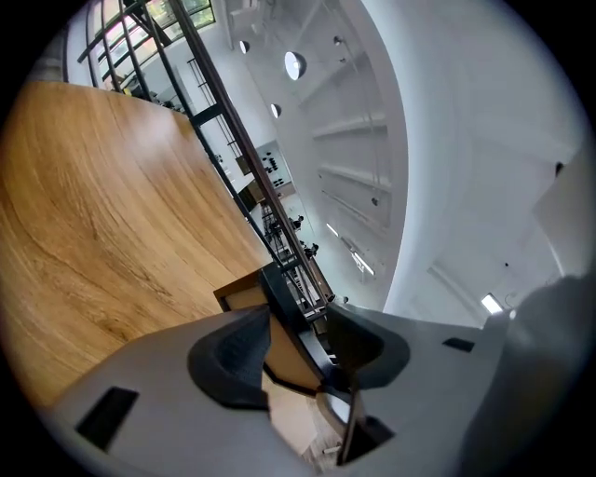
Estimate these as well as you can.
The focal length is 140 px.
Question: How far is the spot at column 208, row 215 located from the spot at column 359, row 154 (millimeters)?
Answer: 4063

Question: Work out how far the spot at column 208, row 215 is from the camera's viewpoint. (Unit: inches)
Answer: 15.7

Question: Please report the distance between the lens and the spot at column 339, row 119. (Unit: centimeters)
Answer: 312.1

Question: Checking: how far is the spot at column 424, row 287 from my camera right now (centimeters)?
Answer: 283.5

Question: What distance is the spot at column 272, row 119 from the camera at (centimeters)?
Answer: 449.2

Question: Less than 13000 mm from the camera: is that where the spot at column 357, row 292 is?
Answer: Yep.

